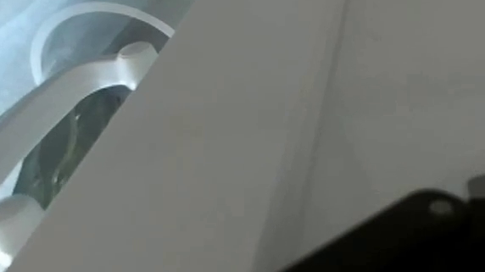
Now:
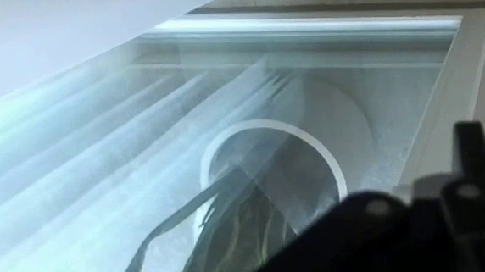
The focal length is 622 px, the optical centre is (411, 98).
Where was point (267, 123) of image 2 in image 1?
[99, 6]
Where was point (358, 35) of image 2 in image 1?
out of view
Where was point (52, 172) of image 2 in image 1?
out of view
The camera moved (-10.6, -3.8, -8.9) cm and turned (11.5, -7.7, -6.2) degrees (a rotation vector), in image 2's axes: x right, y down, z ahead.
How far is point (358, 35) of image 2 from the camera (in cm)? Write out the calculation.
Match in image 1: out of view, so can't triangulate
Depth by eye ≈ 135.3 cm
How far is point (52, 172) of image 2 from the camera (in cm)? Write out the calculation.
Match in image 1: out of view, so can't triangulate
Depth by eye ≈ 114.1 cm
